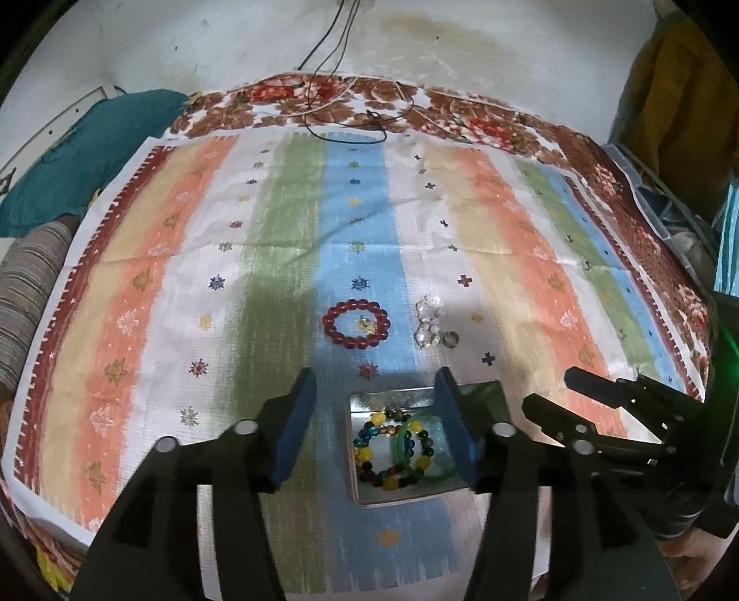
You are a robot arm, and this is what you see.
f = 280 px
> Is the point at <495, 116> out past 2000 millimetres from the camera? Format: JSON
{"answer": false}
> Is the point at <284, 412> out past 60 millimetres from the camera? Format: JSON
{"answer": true}
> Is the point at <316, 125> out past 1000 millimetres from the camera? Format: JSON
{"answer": false}
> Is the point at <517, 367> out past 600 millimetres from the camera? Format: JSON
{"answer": false}
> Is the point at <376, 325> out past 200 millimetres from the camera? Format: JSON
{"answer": true}
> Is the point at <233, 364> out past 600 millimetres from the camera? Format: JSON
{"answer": false}
